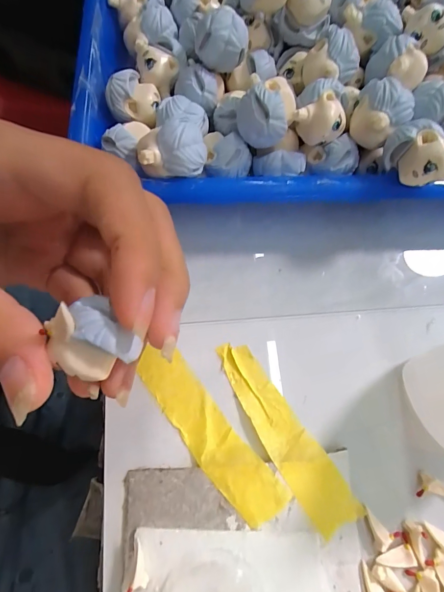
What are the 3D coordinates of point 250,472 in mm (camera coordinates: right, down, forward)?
(11, 71, 134)

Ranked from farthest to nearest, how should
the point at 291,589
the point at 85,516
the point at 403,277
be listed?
1. the point at 403,277
2. the point at 85,516
3. the point at 291,589

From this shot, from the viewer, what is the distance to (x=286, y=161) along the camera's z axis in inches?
5.82

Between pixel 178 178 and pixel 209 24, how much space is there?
6.8cm

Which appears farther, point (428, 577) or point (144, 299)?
point (428, 577)

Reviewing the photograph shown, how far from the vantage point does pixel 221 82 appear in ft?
0.55

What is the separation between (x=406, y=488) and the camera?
0.462ft

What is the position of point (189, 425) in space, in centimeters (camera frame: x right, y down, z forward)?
(-1.4, 5.5, 14.2)

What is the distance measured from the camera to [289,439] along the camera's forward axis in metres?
0.14

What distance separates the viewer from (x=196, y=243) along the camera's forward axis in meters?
0.16

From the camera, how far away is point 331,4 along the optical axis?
0.16 metres

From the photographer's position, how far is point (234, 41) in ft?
0.49

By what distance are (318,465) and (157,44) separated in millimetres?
208

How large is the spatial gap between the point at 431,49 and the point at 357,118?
0.187 ft

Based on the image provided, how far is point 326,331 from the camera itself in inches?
6.21

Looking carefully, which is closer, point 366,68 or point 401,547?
point 401,547

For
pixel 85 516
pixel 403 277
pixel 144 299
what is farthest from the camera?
pixel 403 277

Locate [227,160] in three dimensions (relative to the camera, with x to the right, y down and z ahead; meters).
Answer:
(0.002, -0.060, 0.146)

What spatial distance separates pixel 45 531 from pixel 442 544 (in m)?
0.29

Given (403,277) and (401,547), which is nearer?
(401,547)

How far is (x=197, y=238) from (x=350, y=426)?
0.357ft

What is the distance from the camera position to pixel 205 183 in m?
0.14

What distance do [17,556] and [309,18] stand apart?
1.317 feet
